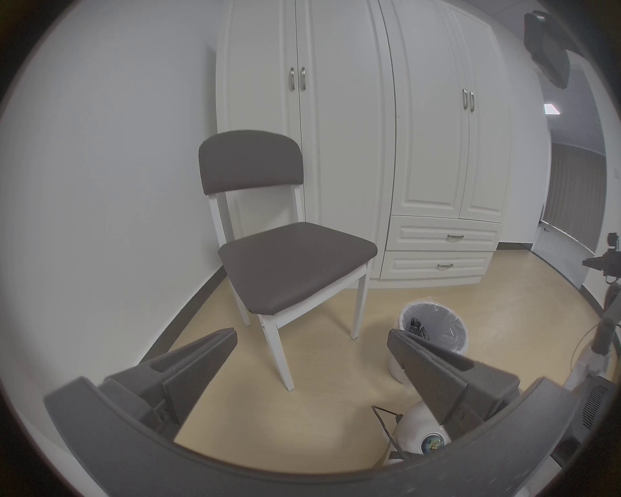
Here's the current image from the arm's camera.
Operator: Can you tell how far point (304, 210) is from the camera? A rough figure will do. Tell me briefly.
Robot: Somewhere near 30 in.
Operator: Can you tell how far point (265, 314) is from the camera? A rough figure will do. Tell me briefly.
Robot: Somewhere near 11 in.
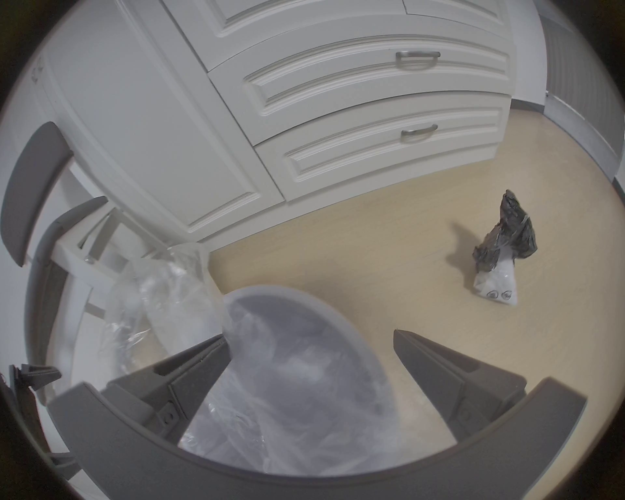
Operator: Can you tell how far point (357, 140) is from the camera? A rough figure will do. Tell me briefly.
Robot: Somewhere near 14 in.
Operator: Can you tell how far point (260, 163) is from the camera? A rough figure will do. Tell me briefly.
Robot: Somewhere near 14 in.
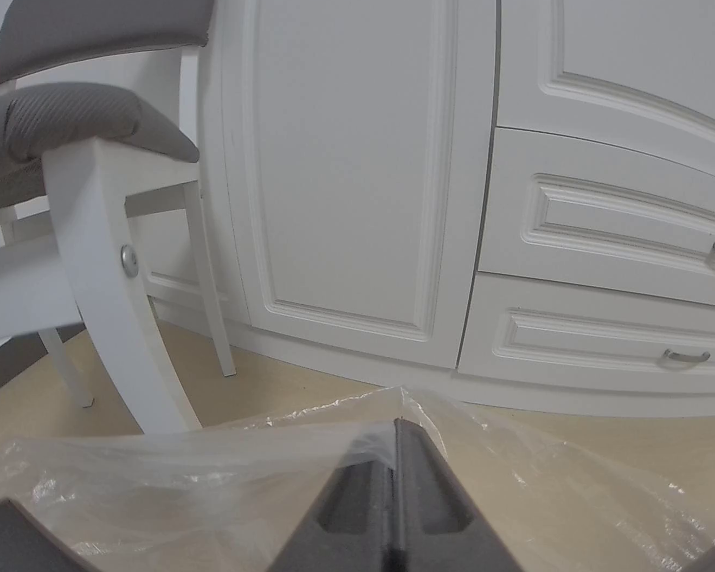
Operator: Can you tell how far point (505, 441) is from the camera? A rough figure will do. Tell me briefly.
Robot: Somewhere near 15 in.
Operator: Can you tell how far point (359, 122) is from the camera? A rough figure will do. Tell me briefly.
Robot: Somewhere near 13 in.
